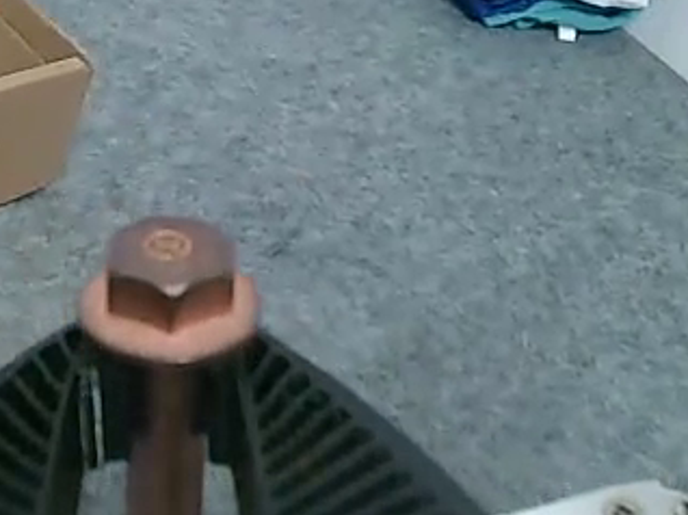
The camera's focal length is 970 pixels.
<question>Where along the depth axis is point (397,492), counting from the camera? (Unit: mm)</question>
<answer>97 mm.</answer>
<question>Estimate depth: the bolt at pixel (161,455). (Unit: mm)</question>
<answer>The camera is 128 mm from the bolt at pixel (161,455).</answer>
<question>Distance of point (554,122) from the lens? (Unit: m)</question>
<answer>Its depth is about 0.619 m.</answer>
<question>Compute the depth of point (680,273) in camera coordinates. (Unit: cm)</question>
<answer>Approximately 55.6 cm.</answer>
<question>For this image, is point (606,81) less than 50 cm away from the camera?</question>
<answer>nope</answer>
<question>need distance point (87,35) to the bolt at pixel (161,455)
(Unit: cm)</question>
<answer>It comes to 40.2 cm.</answer>
